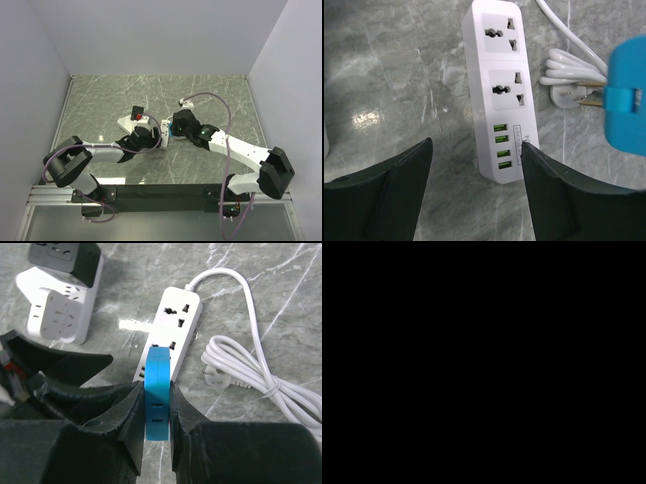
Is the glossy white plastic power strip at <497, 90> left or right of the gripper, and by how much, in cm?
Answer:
Right 1.6 cm.
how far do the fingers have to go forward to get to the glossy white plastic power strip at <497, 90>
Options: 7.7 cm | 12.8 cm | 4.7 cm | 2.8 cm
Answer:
4.7 cm
